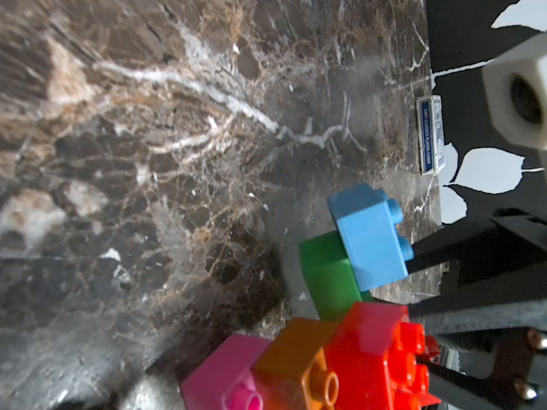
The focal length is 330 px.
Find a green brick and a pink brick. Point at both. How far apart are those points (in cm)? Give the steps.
Green brick: at (325, 267), depth ≈ 13.4 cm
Pink brick: at (221, 396), depth ≈ 10.2 cm
Difference in the image plane ≈ 5.5 cm
Depth difference = 13.4 - 10.2 = 3.2 cm
Distance = √(difference in the image plane² + depth difference²) = √(5.5² + 3.2²) = 6.4 cm
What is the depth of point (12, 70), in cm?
7.6
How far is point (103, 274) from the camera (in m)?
0.09
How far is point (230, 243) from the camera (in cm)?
13.5
